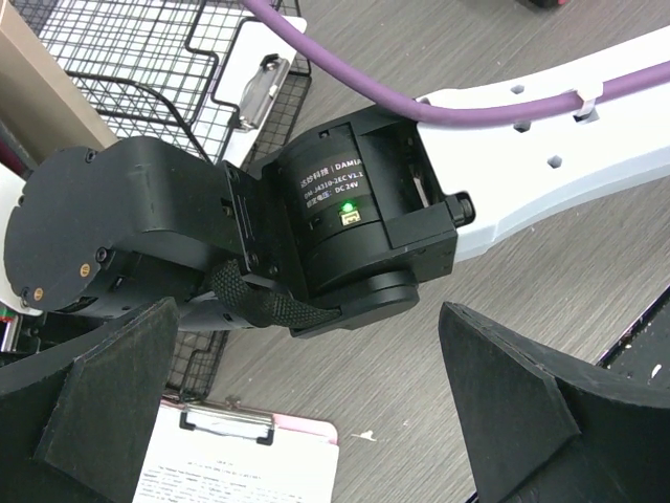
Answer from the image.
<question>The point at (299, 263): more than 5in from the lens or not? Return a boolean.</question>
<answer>True</answer>
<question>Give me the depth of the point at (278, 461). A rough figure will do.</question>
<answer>Roughly 0.42m from the viewpoint.</answer>
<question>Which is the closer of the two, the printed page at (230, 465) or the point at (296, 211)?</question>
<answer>the point at (296, 211)</answer>
